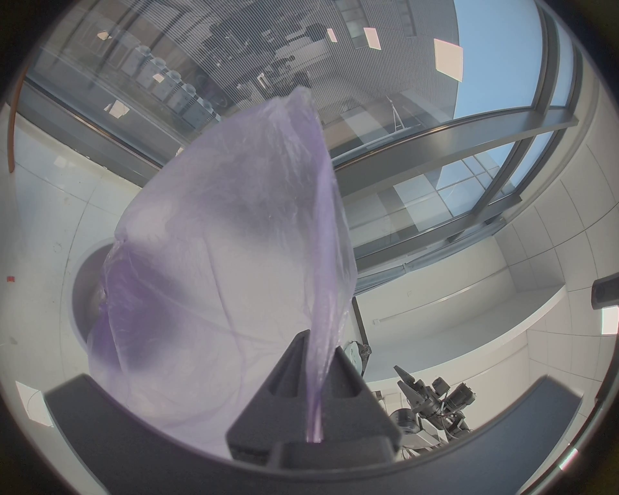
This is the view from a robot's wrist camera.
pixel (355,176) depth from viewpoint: 60.0 cm.
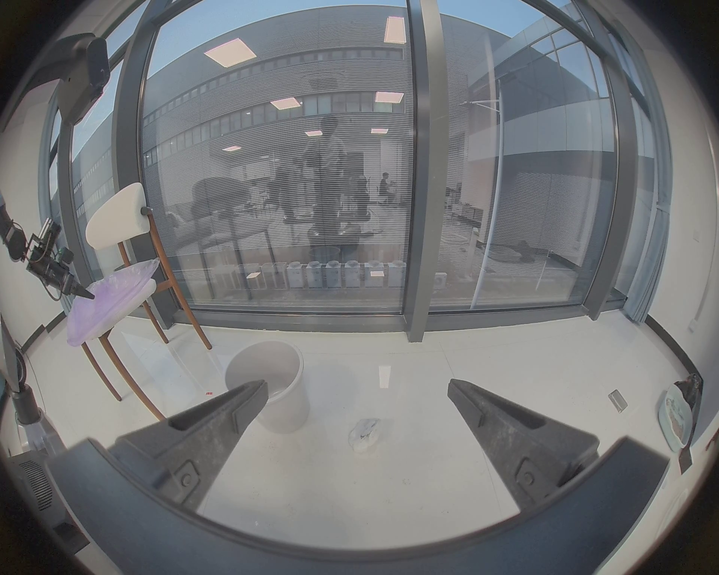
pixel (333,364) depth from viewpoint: 75.7 cm.
